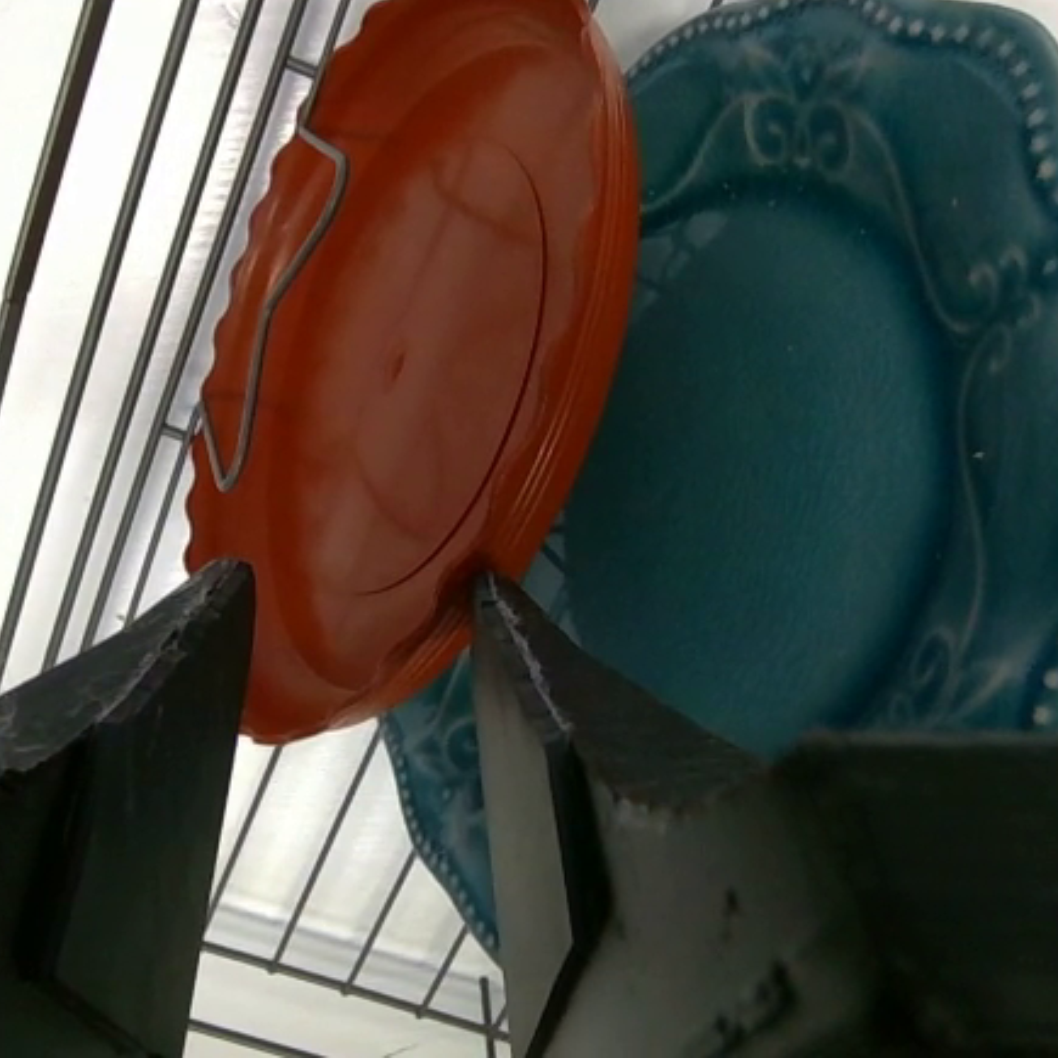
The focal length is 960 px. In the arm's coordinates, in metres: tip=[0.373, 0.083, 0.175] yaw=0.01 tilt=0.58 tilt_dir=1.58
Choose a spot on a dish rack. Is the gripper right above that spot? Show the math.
Dish rack: at (108, 273)
Where the gripper would land: (368, 478)
Error right in the picture ≈ -0.082 m
Error up in the picture ≈ 0.035 m
Picture right, in the arm's axes = (cos(yaw), sin(yaw)) = (cos(0.01), sin(0.01)) = (1.000, 0.010)
Picture up, in the arm's axes = (-sin(yaw), cos(yaw)) = (-0.010, 1.000)
Move = error right · picture right + error up · picture up = -0.082 · (1.000, 0.010) + 0.035 · (-0.010, 1.000) = (-0.082, 0.034) m
Goal = tip + move = (0.373, 0.083) + (-0.082, 0.034) = (0.291, 0.117) m
Distance to move = √((-0.082)² + 0.034²) = 0.089 m
Lined up (within 0.02 m)? 0.089 ≥ 0.02, so no
